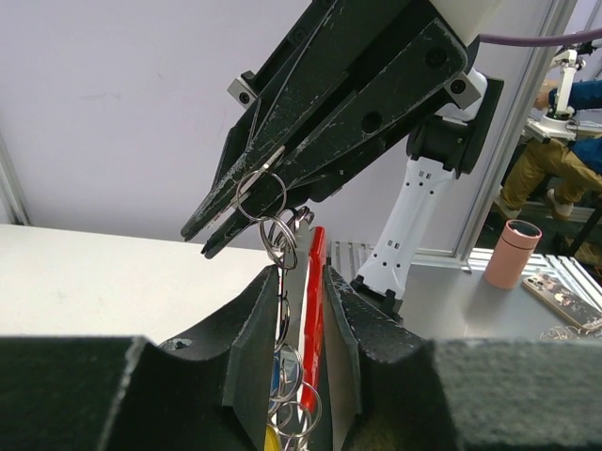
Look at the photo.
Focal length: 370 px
- How many millimeters is the pink tumbler from the camera along each axis? The axes are x right, y down, z forward; give signed x, y, z.
= [414, 15, 699]
- Roughly where is the phone relative to the camera, in millimeters? Use x right, y down, z forward for the axes and give x, y, z.
= [506, 116, 757]
